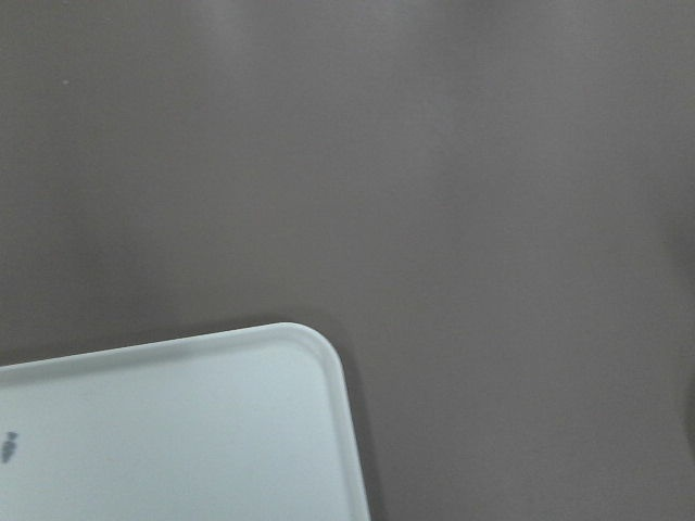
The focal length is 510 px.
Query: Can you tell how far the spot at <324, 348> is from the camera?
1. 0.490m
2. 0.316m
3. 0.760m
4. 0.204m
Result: 2
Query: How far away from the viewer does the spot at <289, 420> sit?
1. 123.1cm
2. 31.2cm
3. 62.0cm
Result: 2
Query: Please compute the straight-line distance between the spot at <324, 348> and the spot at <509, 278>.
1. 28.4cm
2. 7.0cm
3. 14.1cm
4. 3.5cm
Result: 3
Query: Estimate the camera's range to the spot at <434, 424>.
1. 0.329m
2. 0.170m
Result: 1
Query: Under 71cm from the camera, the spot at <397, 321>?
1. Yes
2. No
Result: 1
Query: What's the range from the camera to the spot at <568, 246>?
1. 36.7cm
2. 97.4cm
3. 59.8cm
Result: 1
